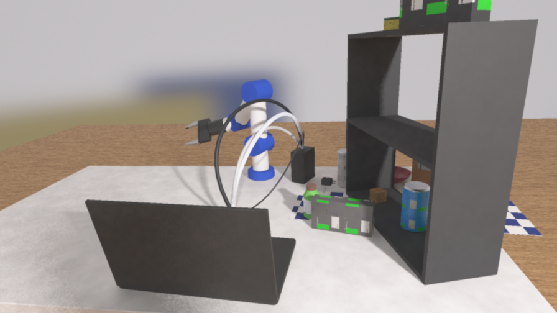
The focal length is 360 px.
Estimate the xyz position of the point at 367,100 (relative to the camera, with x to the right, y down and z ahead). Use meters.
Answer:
(0.280, -0.176, 1.128)

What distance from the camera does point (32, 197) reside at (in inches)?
52.03

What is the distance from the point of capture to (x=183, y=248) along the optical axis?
68.9cm

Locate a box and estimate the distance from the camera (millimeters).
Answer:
(343, 215), 956 millimeters

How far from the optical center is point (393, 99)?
3.738 feet

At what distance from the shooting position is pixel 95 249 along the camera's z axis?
0.946 meters

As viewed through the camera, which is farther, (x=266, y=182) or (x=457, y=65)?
(x=266, y=182)

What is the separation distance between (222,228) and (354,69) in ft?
2.242

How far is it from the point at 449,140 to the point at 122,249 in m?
0.675

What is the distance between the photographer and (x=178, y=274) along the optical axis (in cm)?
72.6

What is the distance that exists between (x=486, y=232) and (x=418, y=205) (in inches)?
7.42

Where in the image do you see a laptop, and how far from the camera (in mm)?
(193, 249), 686 mm

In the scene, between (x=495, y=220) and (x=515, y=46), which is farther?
(x=495, y=220)

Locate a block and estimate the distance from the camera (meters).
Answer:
(378, 195), 1.104 meters

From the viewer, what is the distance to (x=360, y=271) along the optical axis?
0.806 metres

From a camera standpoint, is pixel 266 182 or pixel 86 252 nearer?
pixel 86 252

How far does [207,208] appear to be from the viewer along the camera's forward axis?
631 mm

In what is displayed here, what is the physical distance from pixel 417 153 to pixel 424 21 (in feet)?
0.943

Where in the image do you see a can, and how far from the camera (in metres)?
[414, 206], 0.909 metres

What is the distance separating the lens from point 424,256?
739mm

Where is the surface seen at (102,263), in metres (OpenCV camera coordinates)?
(-0.434, 0.265, 0.882)
